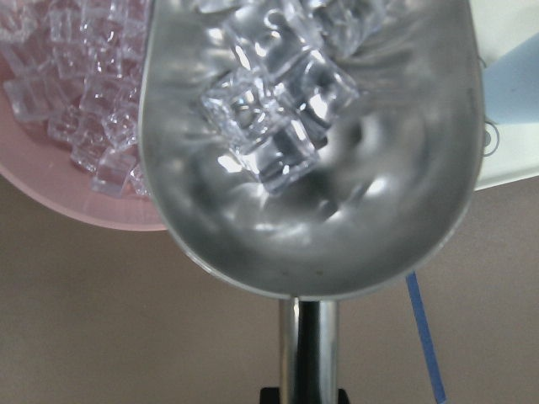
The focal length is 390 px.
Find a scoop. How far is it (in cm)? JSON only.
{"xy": [384, 198], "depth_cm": 13.4}
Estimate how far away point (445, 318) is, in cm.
34.9
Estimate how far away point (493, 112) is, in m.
0.330
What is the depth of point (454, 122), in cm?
13.7
